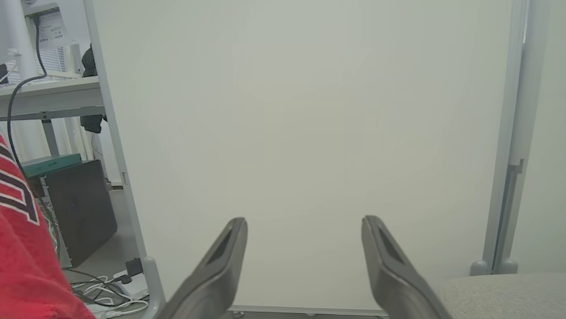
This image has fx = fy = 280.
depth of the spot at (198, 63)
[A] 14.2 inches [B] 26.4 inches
B
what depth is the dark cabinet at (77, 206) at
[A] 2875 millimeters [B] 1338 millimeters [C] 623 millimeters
B
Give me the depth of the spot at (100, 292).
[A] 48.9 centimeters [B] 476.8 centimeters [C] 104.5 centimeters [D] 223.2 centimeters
C
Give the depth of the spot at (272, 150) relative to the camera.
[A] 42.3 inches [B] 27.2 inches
B
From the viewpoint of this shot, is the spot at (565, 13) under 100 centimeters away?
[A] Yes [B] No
A
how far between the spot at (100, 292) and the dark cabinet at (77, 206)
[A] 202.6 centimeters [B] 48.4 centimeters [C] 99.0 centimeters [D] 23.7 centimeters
B
